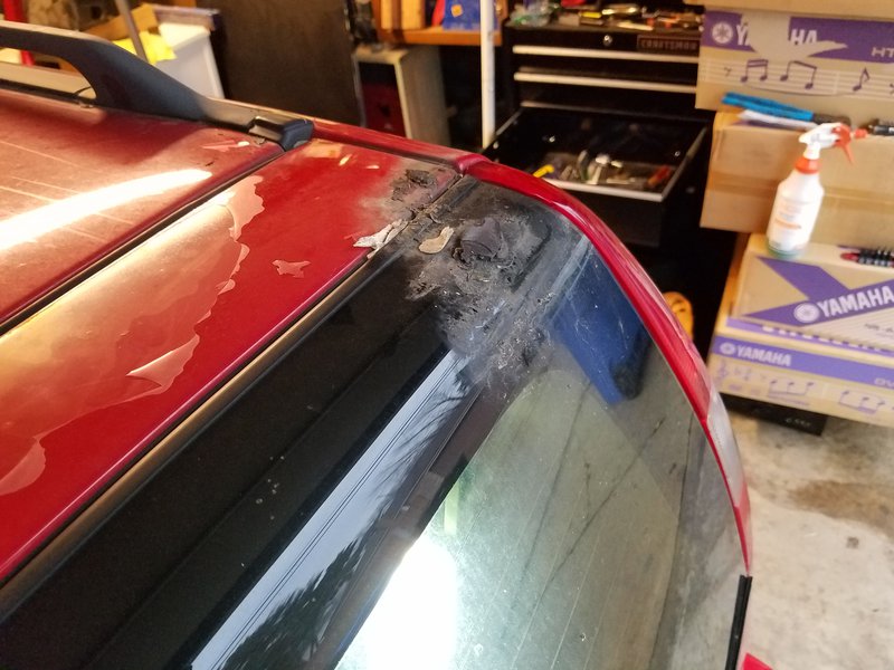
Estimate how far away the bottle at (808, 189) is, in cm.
141.6
